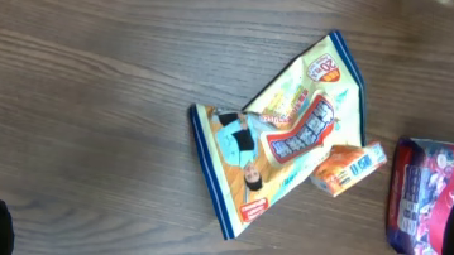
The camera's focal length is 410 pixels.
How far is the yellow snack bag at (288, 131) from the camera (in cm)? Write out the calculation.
Real span ≈ 19.8 cm
Edge pixels: (205, 176), (364, 91)
Span in the image = √((364 − 205)² + (176 − 91)²) = 180 px
Depth = focal length × real span ÷ span in the image = 410 × 19.8 ÷ 180 = 45.1 cm
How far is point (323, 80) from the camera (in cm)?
44.3
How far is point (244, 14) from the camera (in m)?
0.47
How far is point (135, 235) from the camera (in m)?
0.44
